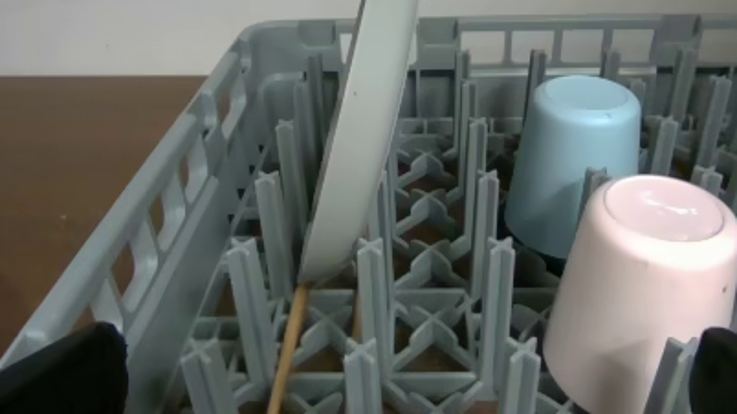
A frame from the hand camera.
Query: My fingers vs the blue cup @ (x=583, y=121): how far apart, left to right? A rough figure will do.
Result: Right: 9 centimetres.
Query: How far is the blue cup @ (x=583, y=121) from where the picture was taken? A rough figure will do.
Result: 30 centimetres.
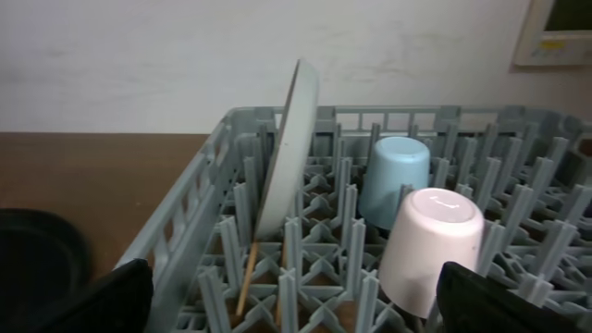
Query: My fingers vs the blue cup @ (x=400, y=160): how far apart, left to right? A rough figure will do.
Result: Right: 10 centimetres.
Query: How far is the blue cup @ (x=400, y=160) from where the picture was taken? A rough figure will do.
Result: 30 centimetres.
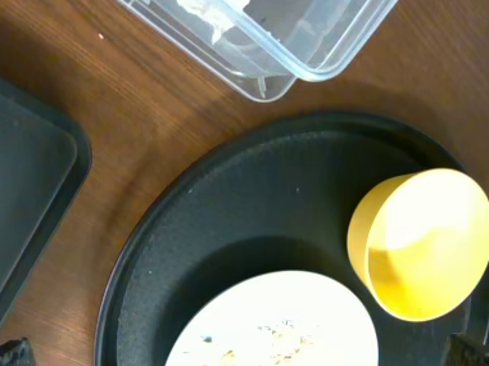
Query: How far is the round black tray @ (x=248, y=218) from where the picture was taken? A rough figure will do.
Result: 32 centimetres.
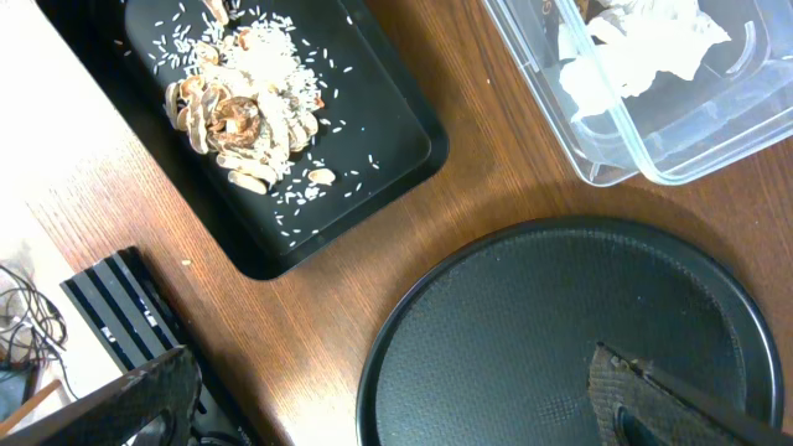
Query: How far is the round black tray @ (x=563, y=284) from where the picture was taken? A rough figure will do.
Result: 34 centimetres.
